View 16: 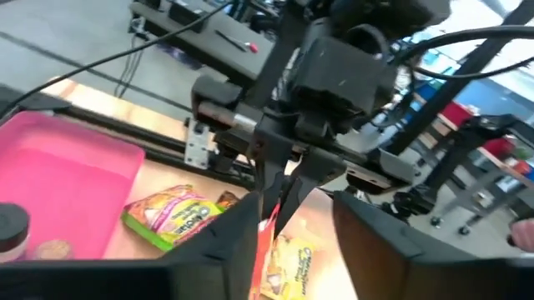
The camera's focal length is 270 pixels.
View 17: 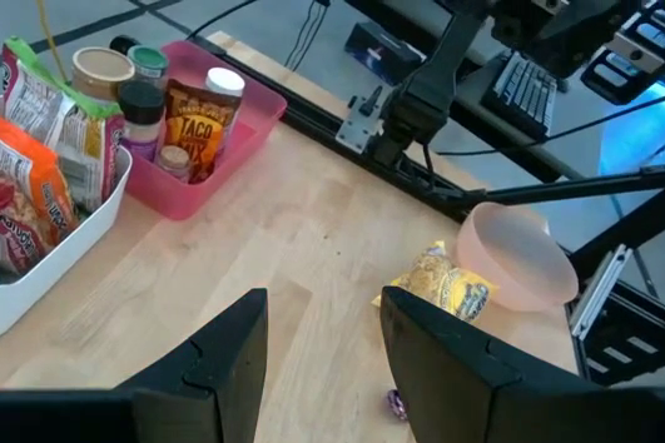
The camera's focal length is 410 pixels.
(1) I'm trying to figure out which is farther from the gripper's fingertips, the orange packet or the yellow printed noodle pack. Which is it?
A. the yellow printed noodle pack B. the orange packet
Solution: A. the yellow printed noodle pack
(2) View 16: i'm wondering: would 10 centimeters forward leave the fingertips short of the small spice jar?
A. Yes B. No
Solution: A. Yes
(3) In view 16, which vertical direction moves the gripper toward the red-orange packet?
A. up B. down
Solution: B. down
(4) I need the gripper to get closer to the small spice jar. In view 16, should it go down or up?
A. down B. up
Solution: A. down
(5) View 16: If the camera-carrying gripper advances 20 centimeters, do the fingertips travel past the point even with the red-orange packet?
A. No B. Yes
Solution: B. Yes
